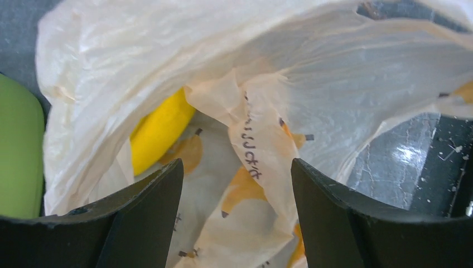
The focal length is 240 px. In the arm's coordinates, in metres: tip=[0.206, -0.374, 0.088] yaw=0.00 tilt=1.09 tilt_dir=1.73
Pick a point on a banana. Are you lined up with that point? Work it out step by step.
Banana: at (186, 150)
Going straight down, the gripper lands at: (257, 168)
Error right in the image ≈ -0.074 m
Error up in the image ≈ 0.019 m
Image right, in the arm's axes = (cos(yaw), sin(yaw)) = (cos(0.00), sin(0.00)) = (1.000, 0.000)
Image up, in the arm's axes = (-sin(yaw), cos(yaw)) = (0.000, 1.000)
Move = error right × image right + error up × image up = -0.074 × (1.000, 0.000) + 0.019 × (0.000, 1.000) = (-0.074, 0.019) m
Target = tip + move = (0.206, -0.374) + (-0.074, 0.019) = (0.132, -0.355) m
Length of the move = √((-0.074)² + 0.019²) = 0.076 m
Lined up (within 0.02 m)? 0.076 ≥ 0.02, so no
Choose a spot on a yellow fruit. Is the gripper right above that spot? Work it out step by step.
Yellow fruit: at (160, 128)
Going straight down, the gripper lands at: (257, 168)
Error right in the image ≈ -0.081 m
Error up in the image ≈ 0.034 m
Image right, in the arm's axes = (cos(yaw), sin(yaw)) = (cos(0.00), sin(0.00)) = (1.000, 0.000)
Image up, in the arm's axes = (-sin(yaw), cos(yaw)) = (0.000, 1.000)
Move = error right × image right + error up × image up = -0.081 × (1.000, 0.000) + 0.034 × (0.000, 1.000) = (-0.081, 0.034) m
Target = tip + move = (0.206, -0.374) + (-0.081, 0.034) = (0.125, -0.340) m
Length of the move = √((-0.081)² + 0.034²) = 0.088 m
Lined up (within 0.02 m)? 0.088 ≥ 0.02, so no
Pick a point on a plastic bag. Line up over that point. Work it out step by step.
Plastic bag: at (296, 70)
Going straight down, the gripper lands at: (257, 168)
Error right in the image ≈ 0.035 m
Error up in the image ≈ 0.090 m
Image right, in the arm's axes = (cos(yaw), sin(yaw)) = (cos(0.00), sin(0.00)) = (1.000, 0.000)
Image up, in the arm's axes = (-sin(yaw), cos(yaw)) = (0.000, 1.000)
Move = error right × image right + error up × image up = 0.035 × (1.000, 0.000) + 0.090 × (0.000, 1.000) = (0.035, 0.090) m
Target = tip + move = (0.206, -0.374) + (0.035, 0.090) = (0.241, -0.284) m
Length of the move = √(0.035² + 0.090²) = 0.097 m
Lined up before moving (within 0.02 m)? 0.097 ≥ 0.02, so no
